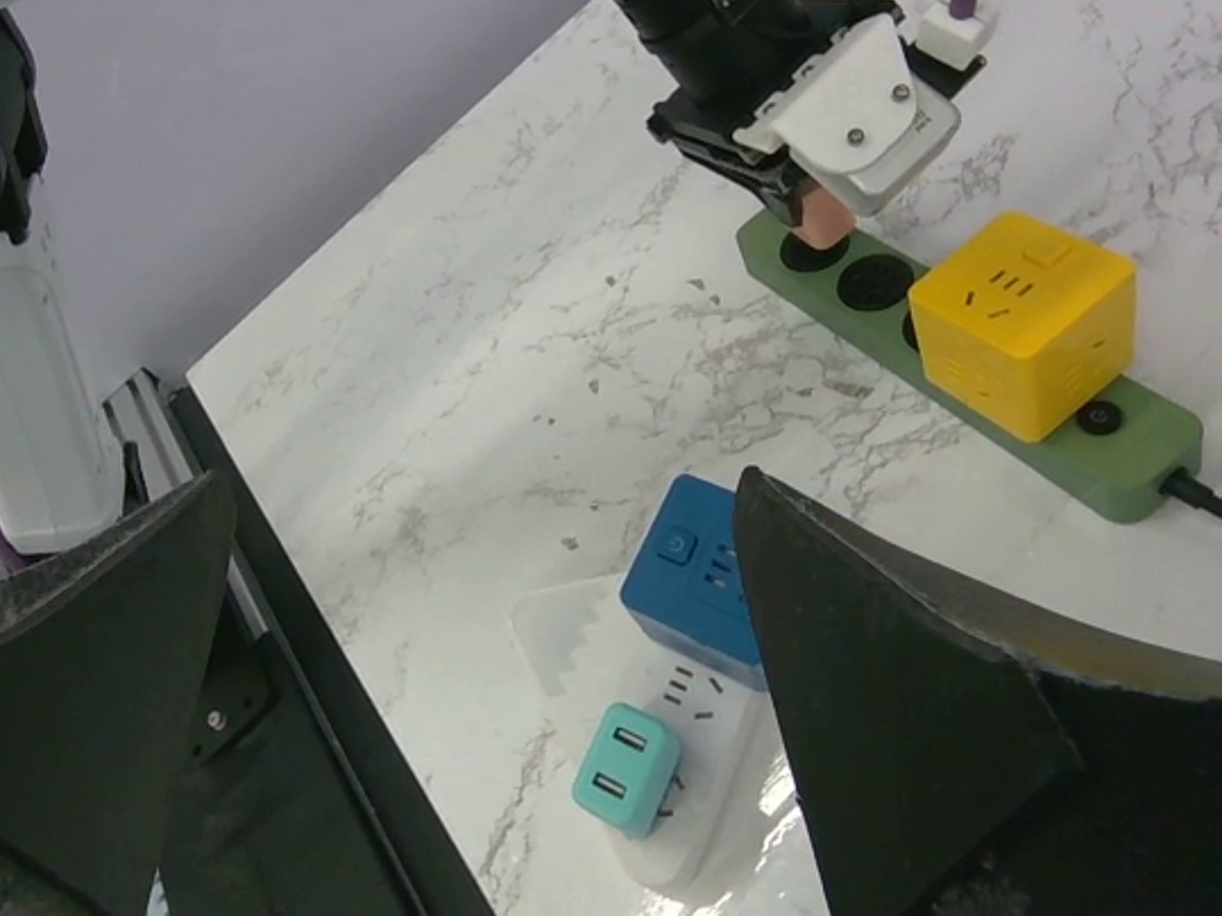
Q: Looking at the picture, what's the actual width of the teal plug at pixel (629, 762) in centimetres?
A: 3.3 centimeters
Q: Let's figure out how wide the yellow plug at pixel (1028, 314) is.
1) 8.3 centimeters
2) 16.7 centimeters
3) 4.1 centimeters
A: 1
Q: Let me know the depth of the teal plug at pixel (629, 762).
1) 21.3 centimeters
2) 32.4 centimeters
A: 2
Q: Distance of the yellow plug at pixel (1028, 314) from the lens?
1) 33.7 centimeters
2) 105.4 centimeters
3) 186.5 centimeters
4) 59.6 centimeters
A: 1
